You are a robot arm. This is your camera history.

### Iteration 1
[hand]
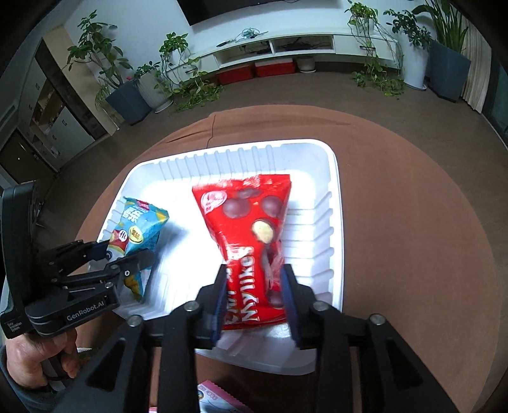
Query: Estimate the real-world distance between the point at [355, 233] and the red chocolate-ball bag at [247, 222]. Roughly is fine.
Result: 9 centimeters
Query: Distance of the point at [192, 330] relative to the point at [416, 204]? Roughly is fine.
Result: 21 centimeters
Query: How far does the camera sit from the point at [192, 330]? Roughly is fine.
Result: 6 centimeters
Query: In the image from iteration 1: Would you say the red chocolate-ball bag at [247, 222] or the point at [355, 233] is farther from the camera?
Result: the point at [355, 233]

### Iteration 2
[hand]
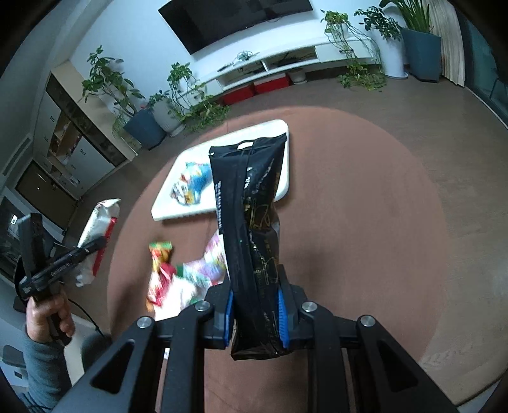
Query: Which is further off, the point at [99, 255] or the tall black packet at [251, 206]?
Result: the point at [99, 255]
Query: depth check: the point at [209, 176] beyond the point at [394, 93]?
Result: nope
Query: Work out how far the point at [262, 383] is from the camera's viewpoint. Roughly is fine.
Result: 15 centimeters
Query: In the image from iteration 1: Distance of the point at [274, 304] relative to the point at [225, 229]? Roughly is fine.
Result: 5 centimeters
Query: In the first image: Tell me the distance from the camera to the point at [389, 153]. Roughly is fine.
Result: 18 centimeters
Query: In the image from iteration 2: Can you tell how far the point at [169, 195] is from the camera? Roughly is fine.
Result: 38 centimeters
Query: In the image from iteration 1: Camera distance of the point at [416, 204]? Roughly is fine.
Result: 14 centimeters
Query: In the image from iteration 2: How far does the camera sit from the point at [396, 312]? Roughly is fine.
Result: 14 centimeters
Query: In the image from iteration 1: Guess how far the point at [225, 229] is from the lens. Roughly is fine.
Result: 12 centimeters
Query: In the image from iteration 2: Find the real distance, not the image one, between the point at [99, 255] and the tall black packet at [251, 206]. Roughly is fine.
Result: 30 centimeters
